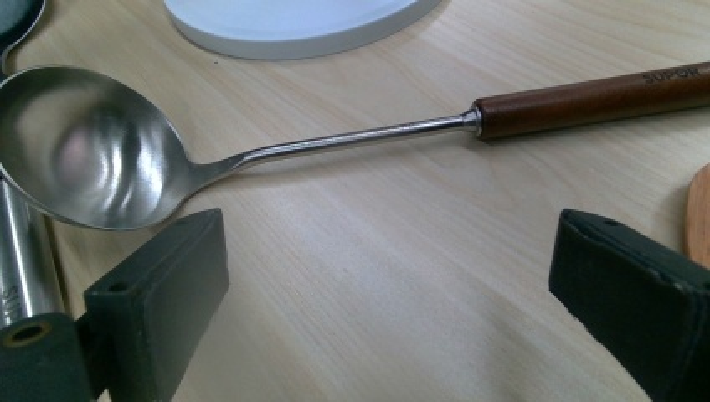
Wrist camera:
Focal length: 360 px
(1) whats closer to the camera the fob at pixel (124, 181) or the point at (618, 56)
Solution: I can't find the fob in this picture.
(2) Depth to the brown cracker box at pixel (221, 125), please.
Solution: I don't see any brown cracker box in this image.
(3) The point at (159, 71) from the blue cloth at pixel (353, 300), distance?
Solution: There isn't a blue cloth in this view.
